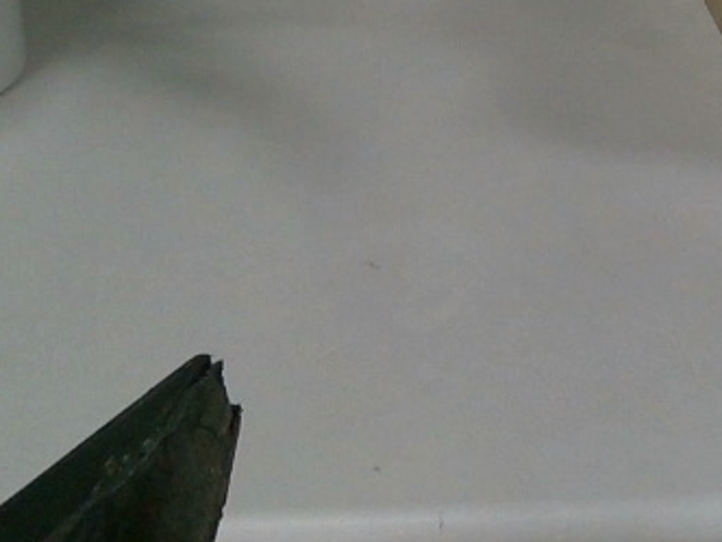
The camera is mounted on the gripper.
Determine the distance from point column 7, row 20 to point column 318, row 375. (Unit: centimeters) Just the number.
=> 30.5
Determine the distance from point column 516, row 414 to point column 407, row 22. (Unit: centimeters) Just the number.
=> 36.2
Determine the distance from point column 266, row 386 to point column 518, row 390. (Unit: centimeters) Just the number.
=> 8.6
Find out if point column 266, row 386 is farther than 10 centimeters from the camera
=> Yes.
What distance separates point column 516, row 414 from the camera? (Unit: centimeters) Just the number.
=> 28.7
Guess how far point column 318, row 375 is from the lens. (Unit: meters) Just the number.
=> 0.310
